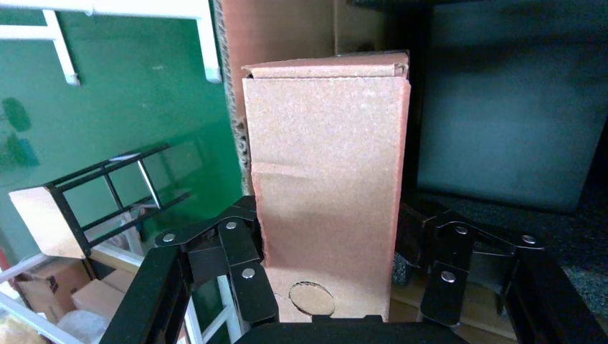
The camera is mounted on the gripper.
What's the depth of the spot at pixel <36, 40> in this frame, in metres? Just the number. 1.789
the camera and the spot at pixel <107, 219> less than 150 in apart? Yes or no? Yes
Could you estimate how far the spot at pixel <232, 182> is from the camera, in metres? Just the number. 1.582
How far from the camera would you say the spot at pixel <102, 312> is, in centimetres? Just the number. 122.0
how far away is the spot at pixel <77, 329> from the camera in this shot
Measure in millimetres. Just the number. 1182
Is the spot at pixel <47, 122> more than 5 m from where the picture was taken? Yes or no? No
